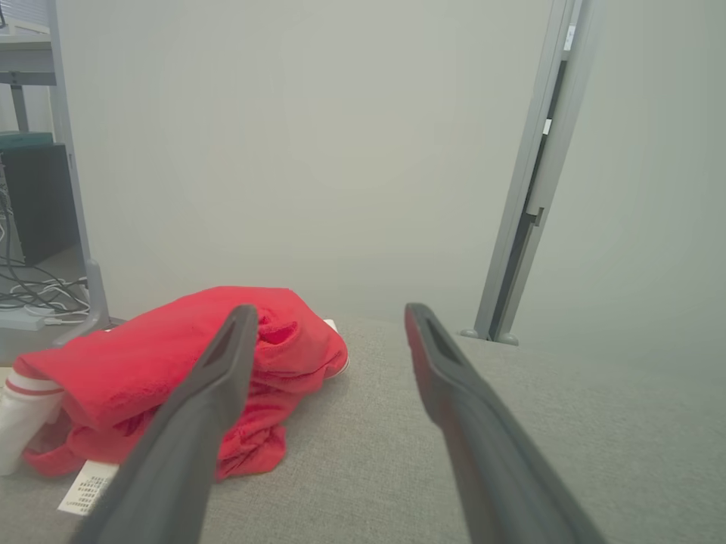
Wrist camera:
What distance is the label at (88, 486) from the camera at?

20.2cm.

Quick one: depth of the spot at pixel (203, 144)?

76.4cm.

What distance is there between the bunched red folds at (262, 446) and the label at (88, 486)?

10.7cm.

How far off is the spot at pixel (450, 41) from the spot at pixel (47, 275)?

161.4cm.

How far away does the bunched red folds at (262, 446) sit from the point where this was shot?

25.4cm.

